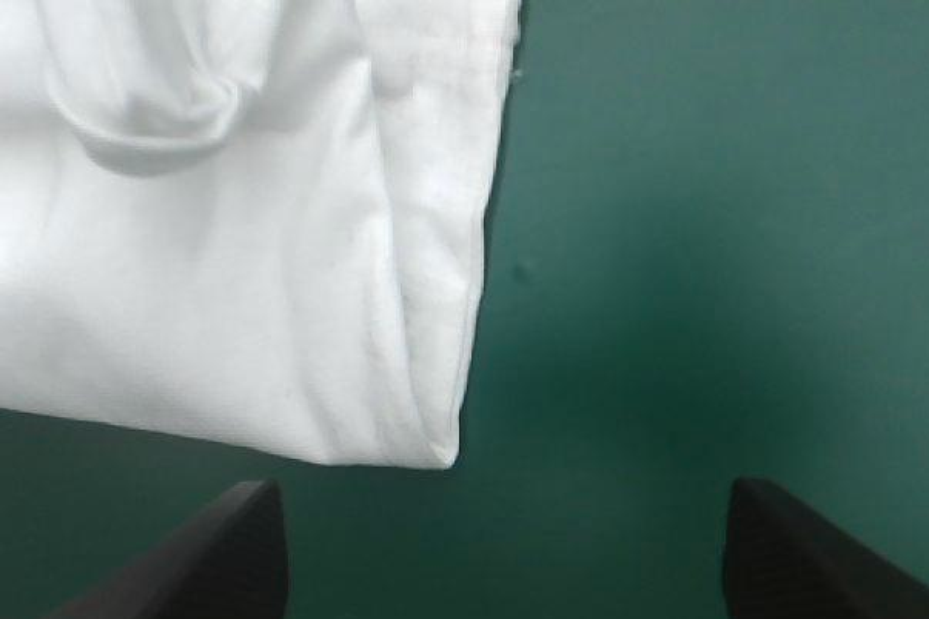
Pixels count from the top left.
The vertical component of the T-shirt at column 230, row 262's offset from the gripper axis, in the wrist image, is 2.2 centimeters up.
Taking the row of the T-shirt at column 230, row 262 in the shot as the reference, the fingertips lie below it.
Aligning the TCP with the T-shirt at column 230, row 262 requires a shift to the left.
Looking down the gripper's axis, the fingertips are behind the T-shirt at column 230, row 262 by 8.4 centimeters.
